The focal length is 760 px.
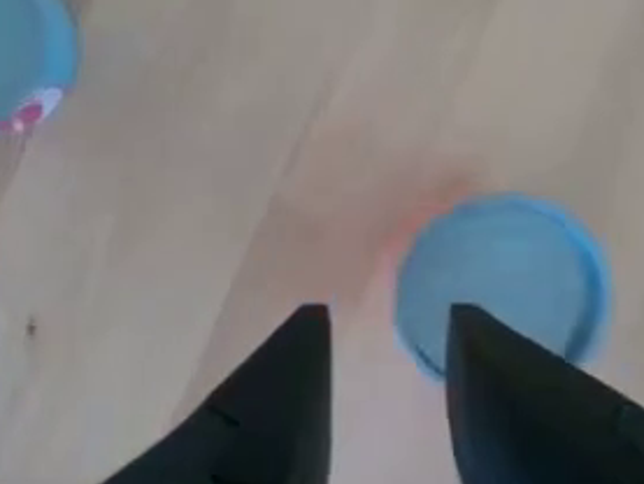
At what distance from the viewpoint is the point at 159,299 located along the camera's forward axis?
0.954 feet

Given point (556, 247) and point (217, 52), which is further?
point (217, 52)

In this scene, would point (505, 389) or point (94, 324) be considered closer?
point (505, 389)

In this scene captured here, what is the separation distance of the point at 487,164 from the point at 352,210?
0.053 m

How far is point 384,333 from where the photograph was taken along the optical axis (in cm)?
29.0

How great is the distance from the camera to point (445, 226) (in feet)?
0.752

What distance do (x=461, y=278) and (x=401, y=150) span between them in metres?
0.071

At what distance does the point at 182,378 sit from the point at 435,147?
0.428 feet

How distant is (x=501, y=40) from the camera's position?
0.278 meters

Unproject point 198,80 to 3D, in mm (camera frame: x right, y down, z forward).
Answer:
(-46, -61, 282)

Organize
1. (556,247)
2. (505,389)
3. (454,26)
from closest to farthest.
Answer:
(505,389) < (556,247) < (454,26)

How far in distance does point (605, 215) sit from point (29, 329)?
0.224m

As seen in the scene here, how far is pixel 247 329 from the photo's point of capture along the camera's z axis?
11.46 inches

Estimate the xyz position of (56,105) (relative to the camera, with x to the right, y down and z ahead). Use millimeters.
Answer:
(-101, -52, 284)

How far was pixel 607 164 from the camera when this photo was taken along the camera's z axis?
282 mm

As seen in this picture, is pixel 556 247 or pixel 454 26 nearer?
pixel 556 247

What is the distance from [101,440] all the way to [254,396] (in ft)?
0.795

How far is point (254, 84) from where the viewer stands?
0.924 feet

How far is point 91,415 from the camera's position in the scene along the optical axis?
11.66 inches

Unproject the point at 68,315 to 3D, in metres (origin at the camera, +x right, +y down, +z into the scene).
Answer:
(-0.098, 0.028, 0.292)

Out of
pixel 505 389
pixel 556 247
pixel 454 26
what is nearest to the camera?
pixel 505 389

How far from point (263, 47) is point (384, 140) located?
57mm

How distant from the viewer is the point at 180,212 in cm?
28.7
